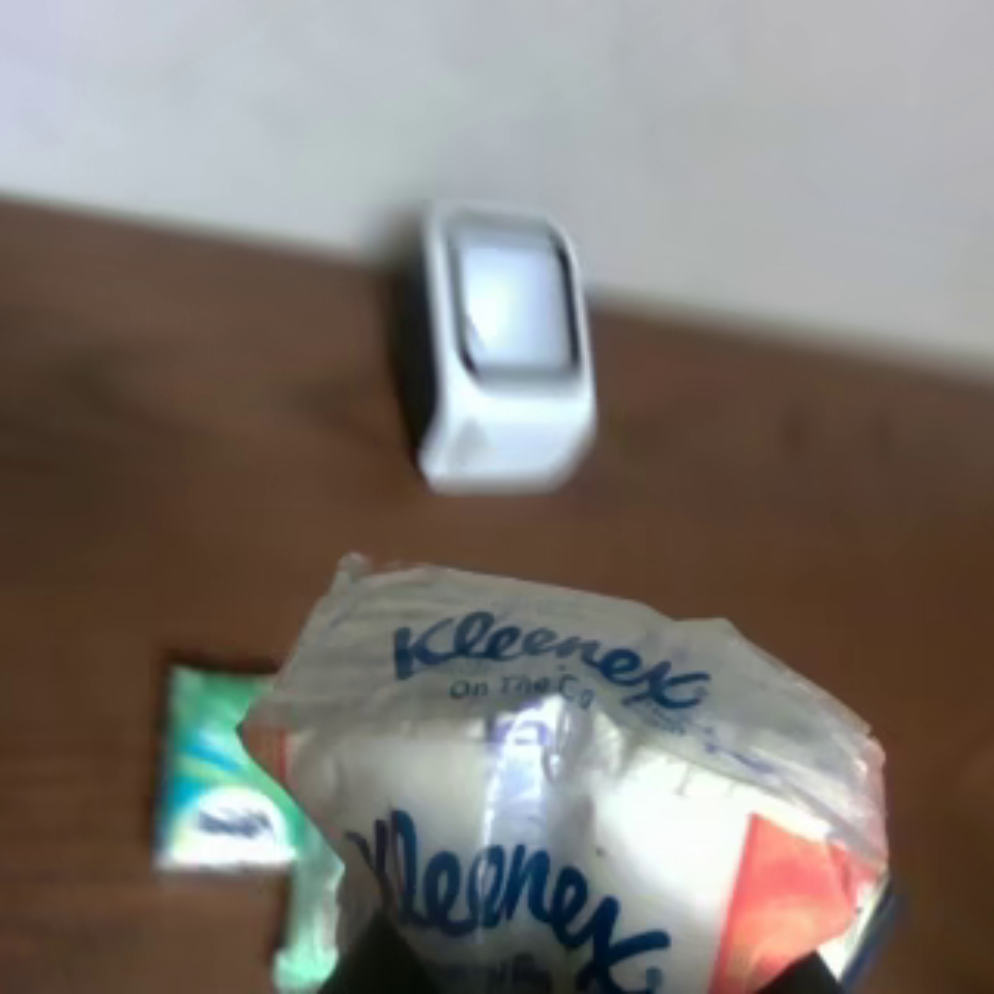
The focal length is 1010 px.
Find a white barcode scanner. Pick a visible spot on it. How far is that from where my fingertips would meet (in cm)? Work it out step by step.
Where the fingertips would meet: pixel (545, 918), depth ≈ 9.5 cm
White barcode scanner: pixel (495, 368), depth ≈ 51.1 cm
Ahead = object depth − fingertip depth = 51.1 − 9.5 = 41.6 cm
Right of the fingertips ≈ -3.0 cm
Down from the fingertips ≈ -13.1 cm
Straight-line distance = √(ahead² + right² + down²) = √(41.6² + (-3.0)² + (-13.1)²) = 43.7 cm
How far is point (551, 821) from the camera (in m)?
0.07
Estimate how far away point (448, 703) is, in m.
0.07
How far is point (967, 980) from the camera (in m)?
0.57
